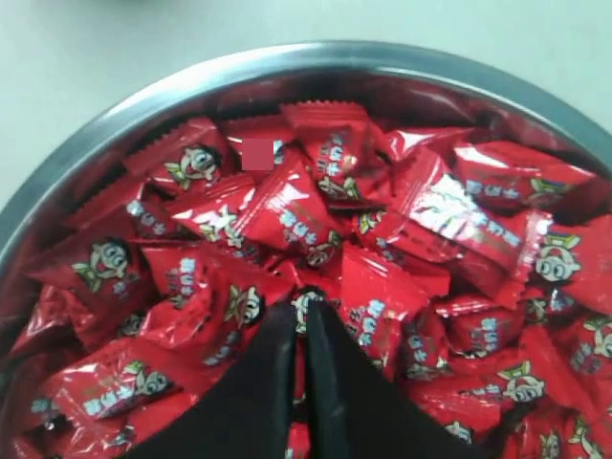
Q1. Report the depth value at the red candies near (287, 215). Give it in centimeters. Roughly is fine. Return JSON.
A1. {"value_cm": 15}

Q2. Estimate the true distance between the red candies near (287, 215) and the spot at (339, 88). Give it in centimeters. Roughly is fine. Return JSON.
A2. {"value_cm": 4}

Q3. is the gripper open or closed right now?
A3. looks nearly closed, just a narrow gap

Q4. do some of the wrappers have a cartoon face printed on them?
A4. yes, they do

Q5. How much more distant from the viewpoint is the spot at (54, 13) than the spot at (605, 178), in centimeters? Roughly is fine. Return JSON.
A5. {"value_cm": 4}

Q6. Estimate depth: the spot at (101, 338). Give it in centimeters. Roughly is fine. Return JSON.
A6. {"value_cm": 15}

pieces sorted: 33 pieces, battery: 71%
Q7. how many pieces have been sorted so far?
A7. 33 pieces

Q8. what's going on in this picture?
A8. a dark gripper is reaching into a round metal bowl full of red wrapped candies with cartoon faces on them.

